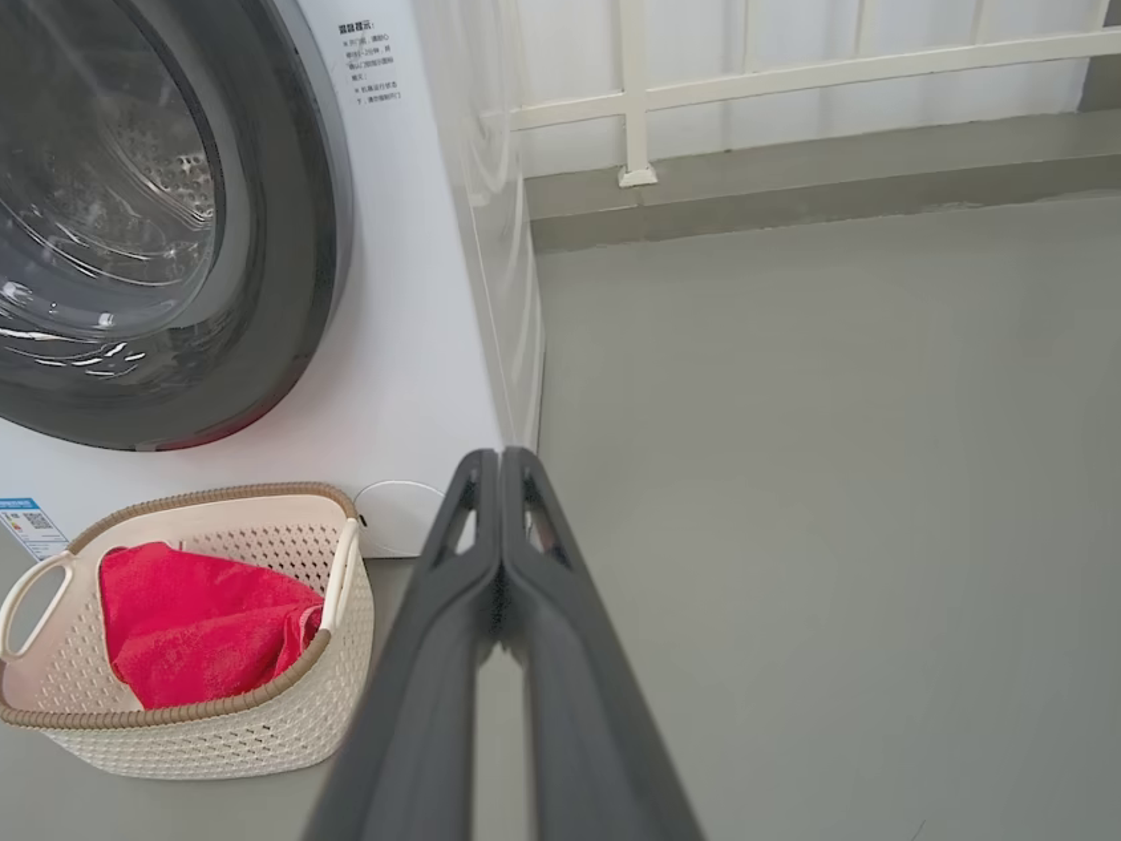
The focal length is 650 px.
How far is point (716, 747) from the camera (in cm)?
48.7
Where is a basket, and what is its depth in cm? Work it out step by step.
Position in the image: (282, 526)
Edges: (163, 499), (191, 779)
Size in the image = √((191 − 163)² + (779 − 499)²) = 281 px
Physical size ≈ 25.5 cm
Distance from the camera = focal length × physical size / size in the image = 650 × 25.5 / 281 = 59.0 cm
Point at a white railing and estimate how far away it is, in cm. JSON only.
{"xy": [813, 75], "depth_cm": 117.3}
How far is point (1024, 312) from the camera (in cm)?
85.4
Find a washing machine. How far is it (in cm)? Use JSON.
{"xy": [98, 114], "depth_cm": 48.1}
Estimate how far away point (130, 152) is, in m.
0.495
